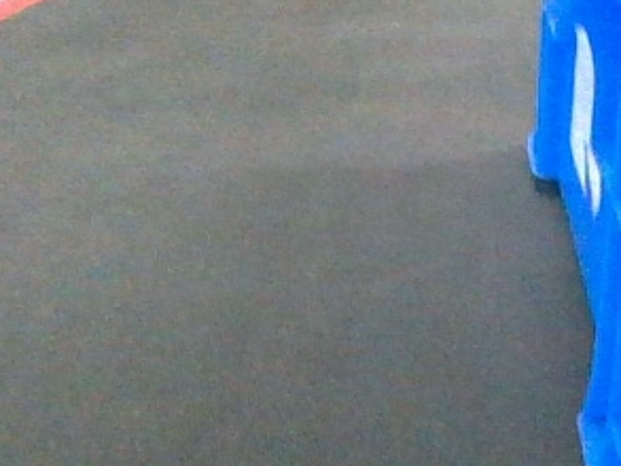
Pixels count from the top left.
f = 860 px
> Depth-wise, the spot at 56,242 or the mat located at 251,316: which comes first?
The mat located at 251,316, by the look of it.
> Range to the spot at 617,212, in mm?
Close to 218 millimeters.
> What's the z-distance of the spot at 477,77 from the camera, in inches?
I'd estimate 25.0 inches.
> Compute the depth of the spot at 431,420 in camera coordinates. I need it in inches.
The camera is 11.2 inches from the spot at 431,420.
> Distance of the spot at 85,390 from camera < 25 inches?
Yes.
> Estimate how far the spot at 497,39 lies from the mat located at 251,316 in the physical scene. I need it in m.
It comes to 0.470 meters.
